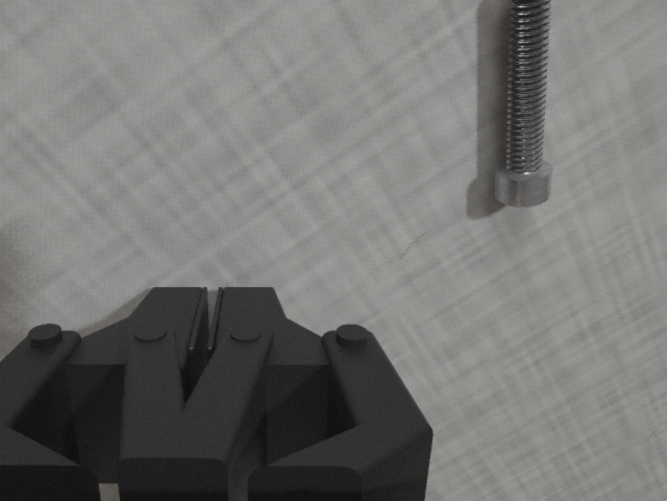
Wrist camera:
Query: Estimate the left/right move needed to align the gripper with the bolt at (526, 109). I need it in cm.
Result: 5 cm to the right.
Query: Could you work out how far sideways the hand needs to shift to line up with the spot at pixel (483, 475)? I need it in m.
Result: 0.07 m to the right.
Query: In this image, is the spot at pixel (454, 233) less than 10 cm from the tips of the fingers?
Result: Yes.
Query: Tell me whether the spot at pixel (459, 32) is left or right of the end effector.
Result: Right.
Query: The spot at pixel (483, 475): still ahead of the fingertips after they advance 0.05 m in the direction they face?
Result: No.
